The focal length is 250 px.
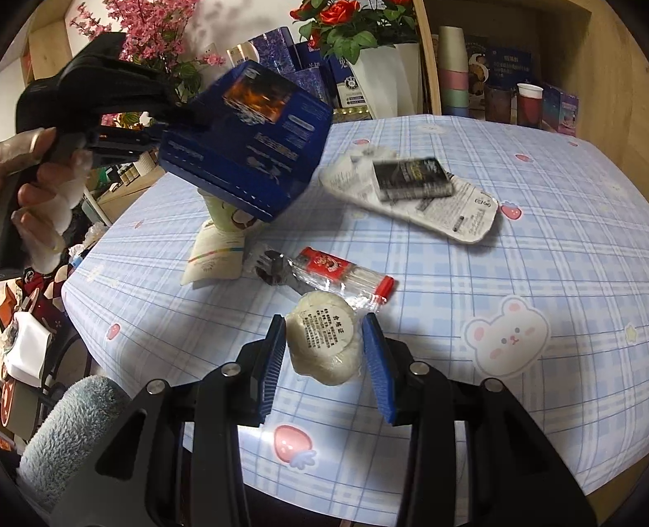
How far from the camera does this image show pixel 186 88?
2.714ft

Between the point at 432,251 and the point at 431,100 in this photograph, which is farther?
the point at 431,100

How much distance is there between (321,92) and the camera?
0.642m

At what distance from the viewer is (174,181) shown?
0.544 metres

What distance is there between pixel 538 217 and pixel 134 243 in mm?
588

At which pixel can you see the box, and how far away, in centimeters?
(250, 139), 20.3 centimeters

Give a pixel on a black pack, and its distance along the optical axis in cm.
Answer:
(411, 189), 20.1 cm

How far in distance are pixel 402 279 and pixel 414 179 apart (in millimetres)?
91

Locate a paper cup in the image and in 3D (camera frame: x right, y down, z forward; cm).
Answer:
(227, 214), at (-9.5, -4.8, 23.4)

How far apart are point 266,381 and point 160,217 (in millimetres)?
452

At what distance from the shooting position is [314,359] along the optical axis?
0.369 ft

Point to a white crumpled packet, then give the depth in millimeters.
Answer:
[324, 346], 114 millimeters

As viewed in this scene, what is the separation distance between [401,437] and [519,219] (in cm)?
21.7

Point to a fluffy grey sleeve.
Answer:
[72, 424]

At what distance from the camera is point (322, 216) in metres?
0.262

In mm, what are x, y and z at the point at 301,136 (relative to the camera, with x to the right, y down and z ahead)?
(-23, -125, 229)

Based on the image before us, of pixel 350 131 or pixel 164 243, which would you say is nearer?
pixel 164 243

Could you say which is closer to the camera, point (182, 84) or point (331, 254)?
point (331, 254)

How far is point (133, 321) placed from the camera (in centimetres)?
22.4

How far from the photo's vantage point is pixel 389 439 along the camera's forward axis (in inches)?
4.37

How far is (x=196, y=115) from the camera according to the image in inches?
6.87

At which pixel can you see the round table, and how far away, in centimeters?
(531,251), 16.5 centimeters

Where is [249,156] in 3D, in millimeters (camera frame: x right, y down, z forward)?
(-66, -93, 202)
